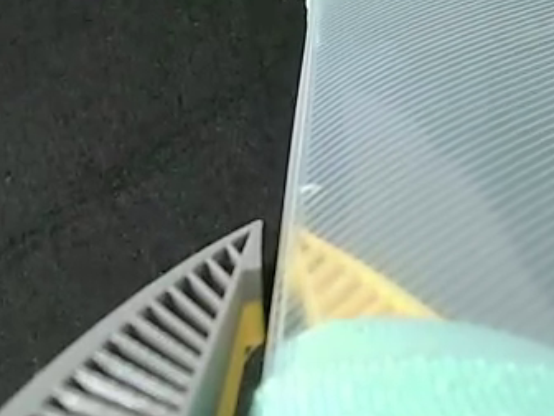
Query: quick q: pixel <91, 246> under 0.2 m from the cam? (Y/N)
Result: N
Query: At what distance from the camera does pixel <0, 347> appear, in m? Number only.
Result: 0.304
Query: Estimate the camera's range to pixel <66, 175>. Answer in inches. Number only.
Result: 11.9
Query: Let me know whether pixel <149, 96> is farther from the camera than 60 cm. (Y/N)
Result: N
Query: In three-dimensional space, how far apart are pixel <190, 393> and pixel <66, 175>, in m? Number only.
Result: 0.223
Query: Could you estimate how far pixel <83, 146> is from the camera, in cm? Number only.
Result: 30.0
